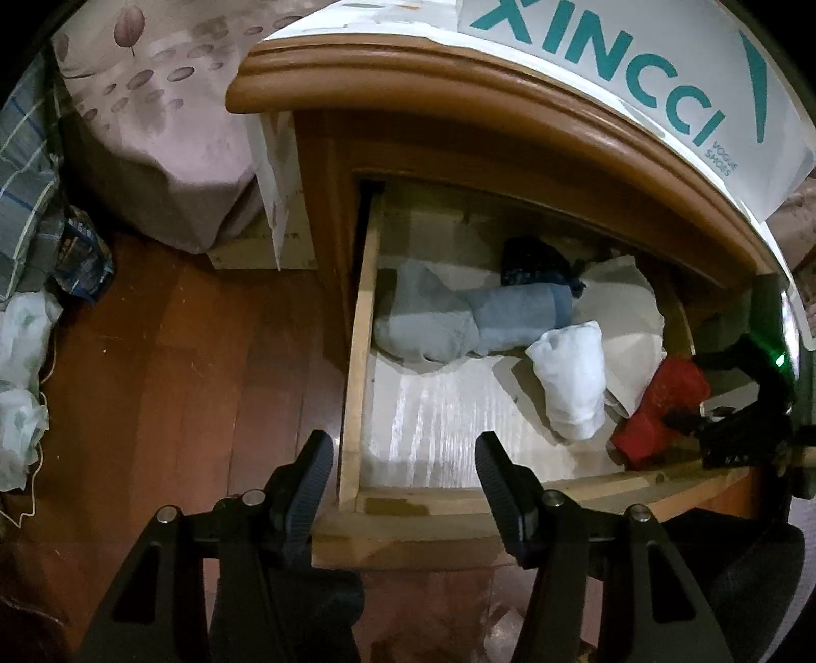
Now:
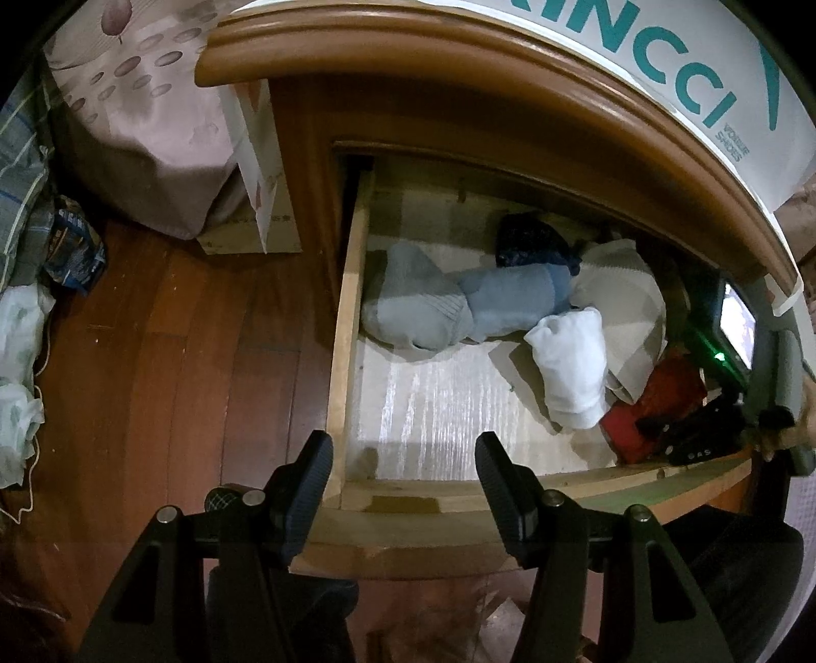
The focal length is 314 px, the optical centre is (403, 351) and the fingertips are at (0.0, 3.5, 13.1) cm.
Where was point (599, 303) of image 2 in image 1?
[598, 318]
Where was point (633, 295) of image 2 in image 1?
[632, 309]
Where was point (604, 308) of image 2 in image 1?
[603, 323]
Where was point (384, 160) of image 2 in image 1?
[394, 184]
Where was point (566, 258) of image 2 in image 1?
[568, 279]
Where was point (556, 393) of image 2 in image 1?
[555, 405]
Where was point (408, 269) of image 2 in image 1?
[416, 287]
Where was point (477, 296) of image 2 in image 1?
[482, 312]
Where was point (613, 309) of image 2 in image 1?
[612, 323]
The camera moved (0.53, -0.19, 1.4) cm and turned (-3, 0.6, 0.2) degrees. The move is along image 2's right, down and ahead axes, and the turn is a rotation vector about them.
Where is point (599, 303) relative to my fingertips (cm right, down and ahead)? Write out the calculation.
In image 1: (598, 318)
Lens distortion: too large to triangulate
Estimated depth ≈ 24.0 cm
Right of the camera ≈ 17.7 cm
Down from the camera ≈ -4.4 cm
From the fingertips = (right, down, depth) − fingertips = (17.7, -4.4, 24.0) − (0.0, 3.5, 13.1) = (17.7, -7.9, 10.9) cm
Between the fingers? no
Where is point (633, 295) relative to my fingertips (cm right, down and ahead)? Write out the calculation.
In image 1: (632, 309)
Lens distortion: too large to triangulate
Estimated depth ≈ 22.7 cm
Right of the camera ≈ 21.1 cm
Down from the camera ≈ -5.2 cm
From the fingertips = (right, down, depth) − fingertips = (21.1, -5.2, 22.7) − (0.0, 3.5, 13.1) = (21.1, -8.7, 9.6) cm
Between the fingers? no
